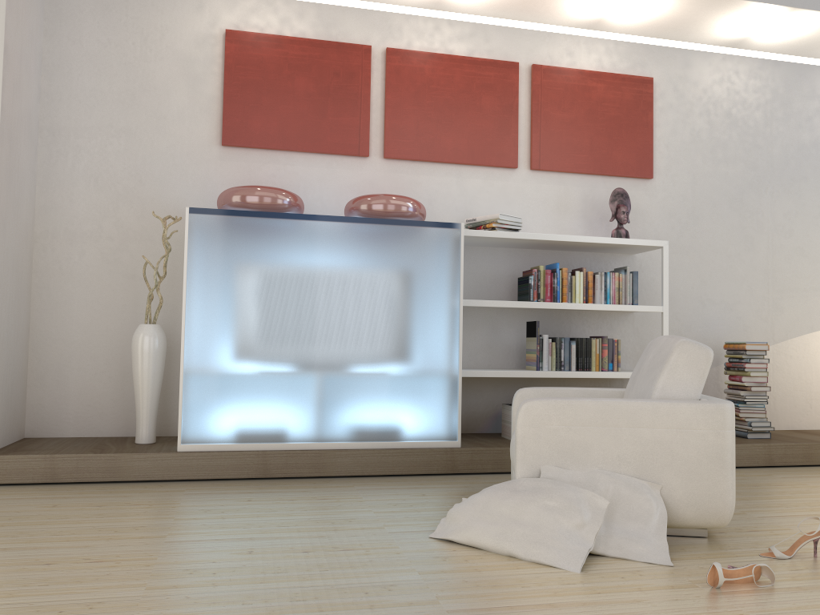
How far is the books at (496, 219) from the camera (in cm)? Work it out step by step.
Edges: (466, 219), (521, 218)
Physical size ≈ 38.6 cm
Size in pixels = √((521 − 466)² + (219 − 218)²) = 55 px
Focal length ≈ 710 px
Distance = focal length × physical size / size in pixels = 710 × 38.6 / 55 = 498.3 cm
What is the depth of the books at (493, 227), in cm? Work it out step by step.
Edges: (465, 226), (521, 228)
Physical size ≈ 38.6 cm
Size in pixels = √((521 − 465)² + (228 − 226)²) = 56 px
Distance = focal length × physical size / size in pixels = 710 × 38.6 / 56 = 489.4 cm
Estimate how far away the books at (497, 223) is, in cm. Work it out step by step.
Edges: (465, 223), (521, 224)
Physical size ≈ 39.2 cm
Size in pixels = √((521 − 465)² + (224 − 223)²) = 56 px
Distance = focal length × physical size / size in pixels = 710 × 39.2 / 56 = 497.0 cm
